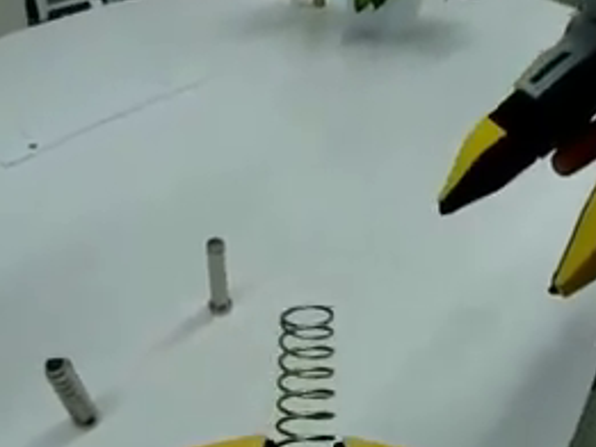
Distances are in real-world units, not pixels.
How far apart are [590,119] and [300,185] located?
0.285 meters

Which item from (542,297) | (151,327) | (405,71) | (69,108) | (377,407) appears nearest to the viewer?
(377,407)

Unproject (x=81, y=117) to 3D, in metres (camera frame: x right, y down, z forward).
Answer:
(-0.274, -0.133, 0.554)

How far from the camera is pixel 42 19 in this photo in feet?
8.010

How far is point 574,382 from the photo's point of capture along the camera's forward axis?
280 millimetres

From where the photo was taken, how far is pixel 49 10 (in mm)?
2458

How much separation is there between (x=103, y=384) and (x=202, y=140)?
0.307 metres

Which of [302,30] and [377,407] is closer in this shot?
[377,407]

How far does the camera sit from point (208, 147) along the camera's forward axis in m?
0.500

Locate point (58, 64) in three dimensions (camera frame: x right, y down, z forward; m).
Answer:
(-0.407, -0.266, 0.713)

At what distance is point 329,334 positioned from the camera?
1.032 feet

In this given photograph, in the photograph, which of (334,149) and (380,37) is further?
(380,37)

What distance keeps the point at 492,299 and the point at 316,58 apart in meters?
0.524

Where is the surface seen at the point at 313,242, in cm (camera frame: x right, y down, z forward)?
(1.3, 1.6, 38.7)

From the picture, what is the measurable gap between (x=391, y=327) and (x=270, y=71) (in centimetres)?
47.8

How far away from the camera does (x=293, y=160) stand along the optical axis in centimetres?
48.5

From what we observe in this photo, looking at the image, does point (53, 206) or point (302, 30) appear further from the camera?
point (302, 30)

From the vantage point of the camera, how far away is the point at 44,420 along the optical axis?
0.809 ft

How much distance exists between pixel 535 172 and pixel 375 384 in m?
0.341

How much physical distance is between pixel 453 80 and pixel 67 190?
0.568 metres

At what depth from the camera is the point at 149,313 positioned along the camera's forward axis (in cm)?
32.1

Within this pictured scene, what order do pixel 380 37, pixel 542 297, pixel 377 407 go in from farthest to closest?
1. pixel 380 37
2. pixel 542 297
3. pixel 377 407

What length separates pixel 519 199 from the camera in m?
0.450
